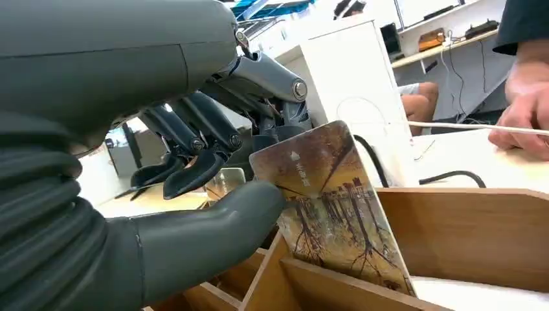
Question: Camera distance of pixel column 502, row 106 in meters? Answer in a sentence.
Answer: It's 1.971 metres away.

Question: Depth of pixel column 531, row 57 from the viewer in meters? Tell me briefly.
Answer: Somewhere near 0.507 metres.

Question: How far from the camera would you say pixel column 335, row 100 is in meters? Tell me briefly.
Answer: Roughly 0.403 metres from the viewpoint.

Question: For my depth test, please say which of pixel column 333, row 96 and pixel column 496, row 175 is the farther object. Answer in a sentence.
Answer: The farther one is pixel column 333, row 96.

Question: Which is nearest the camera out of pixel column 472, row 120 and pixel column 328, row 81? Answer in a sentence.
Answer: Pixel column 328, row 81 is closer to the camera.

